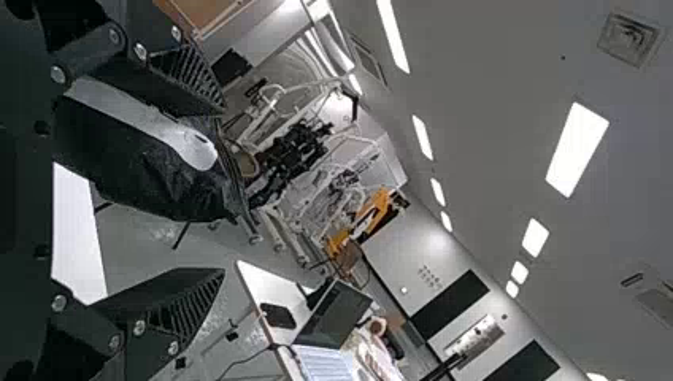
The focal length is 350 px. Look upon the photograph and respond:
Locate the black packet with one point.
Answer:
(149, 170)

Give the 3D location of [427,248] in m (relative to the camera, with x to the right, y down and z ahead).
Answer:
(2.007, 1.394, 8.061)

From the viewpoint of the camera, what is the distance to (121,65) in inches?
4.62

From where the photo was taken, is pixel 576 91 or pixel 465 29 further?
pixel 465 29

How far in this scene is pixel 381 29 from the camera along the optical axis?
4.416 metres

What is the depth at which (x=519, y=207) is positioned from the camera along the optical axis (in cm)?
457.0

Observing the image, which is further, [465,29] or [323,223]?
[323,223]

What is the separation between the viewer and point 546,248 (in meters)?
4.695

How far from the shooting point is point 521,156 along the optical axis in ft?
11.892

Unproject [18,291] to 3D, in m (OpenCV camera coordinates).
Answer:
(-0.073, 0.023, 0.077)

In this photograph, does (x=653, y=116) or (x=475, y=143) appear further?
(x=475, y=143)

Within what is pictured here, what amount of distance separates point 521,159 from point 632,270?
4.788 ft

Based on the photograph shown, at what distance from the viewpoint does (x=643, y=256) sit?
117.70 inches

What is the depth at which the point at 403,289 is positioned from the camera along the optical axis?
797.6cm

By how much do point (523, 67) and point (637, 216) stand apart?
1.498m

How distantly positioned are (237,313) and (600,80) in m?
2.834

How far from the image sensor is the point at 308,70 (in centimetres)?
506.8

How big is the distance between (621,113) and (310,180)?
3969 millimetres
